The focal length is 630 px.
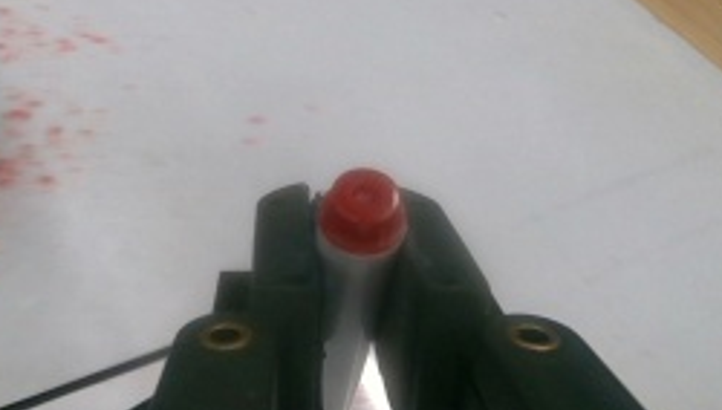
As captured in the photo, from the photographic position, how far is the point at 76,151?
0.223 m

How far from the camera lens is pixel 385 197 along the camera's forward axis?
0.288 feet

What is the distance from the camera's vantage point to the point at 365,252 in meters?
0.088

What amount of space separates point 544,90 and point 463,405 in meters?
0.243

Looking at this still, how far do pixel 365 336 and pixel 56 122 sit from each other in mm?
185

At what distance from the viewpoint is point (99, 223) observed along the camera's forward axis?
0.207 meters

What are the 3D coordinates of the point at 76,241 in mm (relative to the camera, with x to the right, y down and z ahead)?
(-96, 12, 201)

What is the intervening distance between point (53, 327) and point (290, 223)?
0.125 m

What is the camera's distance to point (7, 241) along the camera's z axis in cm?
19.6

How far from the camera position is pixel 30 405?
0.165 meters

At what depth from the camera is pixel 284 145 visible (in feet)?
0.809

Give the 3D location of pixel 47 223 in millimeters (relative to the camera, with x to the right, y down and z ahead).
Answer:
(-107, 6, 203)

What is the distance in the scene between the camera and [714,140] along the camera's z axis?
0.991ft

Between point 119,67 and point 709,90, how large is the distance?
0.278 meters

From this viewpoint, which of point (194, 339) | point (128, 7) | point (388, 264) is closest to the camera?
point (194, 339)

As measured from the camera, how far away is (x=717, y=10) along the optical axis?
41.3 cm

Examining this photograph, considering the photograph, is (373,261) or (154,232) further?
(154,232)

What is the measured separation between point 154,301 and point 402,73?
155mm

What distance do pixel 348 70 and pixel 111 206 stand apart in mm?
122

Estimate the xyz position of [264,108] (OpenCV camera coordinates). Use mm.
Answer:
(-40, -40, 257)

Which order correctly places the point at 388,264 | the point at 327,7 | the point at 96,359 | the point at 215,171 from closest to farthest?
the point at 388,264 < the point at 96,359 < the point at 215,171 < the point at 327,7

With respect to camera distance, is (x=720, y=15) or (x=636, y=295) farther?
(x=720, y=15)
